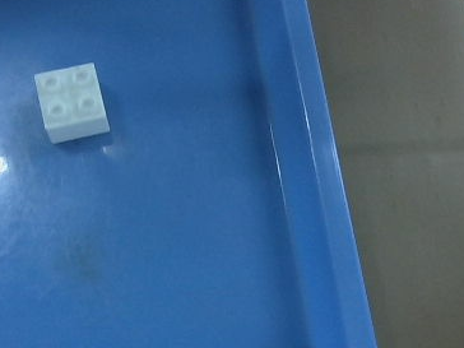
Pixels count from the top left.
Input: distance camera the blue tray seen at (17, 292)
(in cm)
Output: 30.1cm
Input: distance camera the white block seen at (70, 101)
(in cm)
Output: 30.9cm
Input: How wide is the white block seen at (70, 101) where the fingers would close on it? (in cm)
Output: 3.2cm
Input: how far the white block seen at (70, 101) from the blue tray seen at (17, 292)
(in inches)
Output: 4.0in
